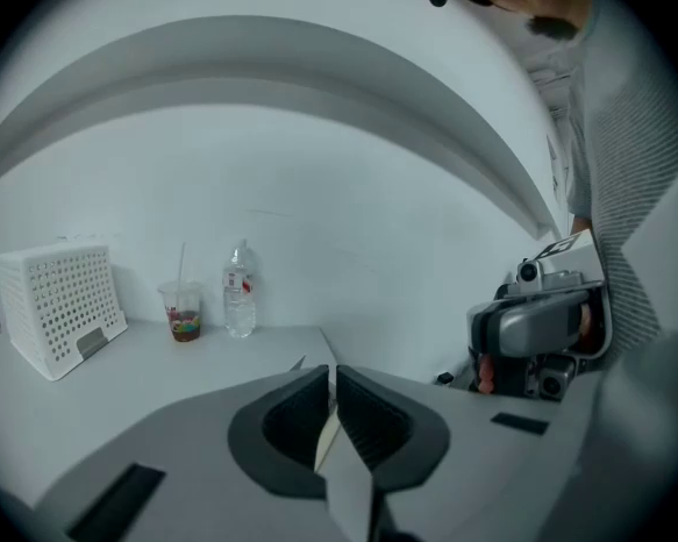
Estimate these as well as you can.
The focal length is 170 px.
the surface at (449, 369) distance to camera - 0.708 meters
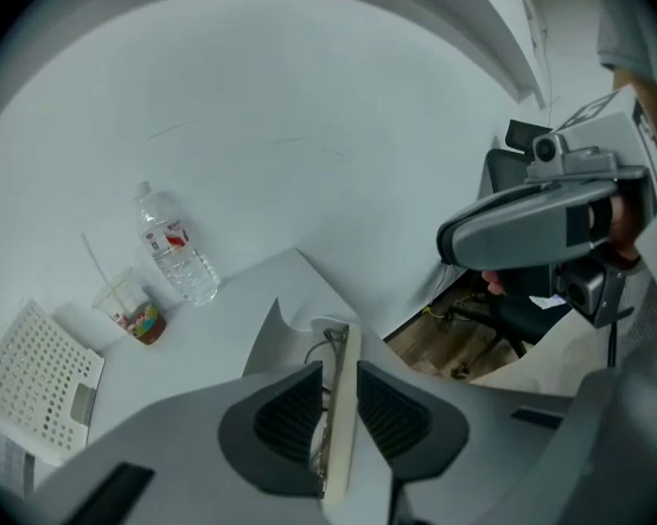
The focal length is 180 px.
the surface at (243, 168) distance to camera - 0.293 meters
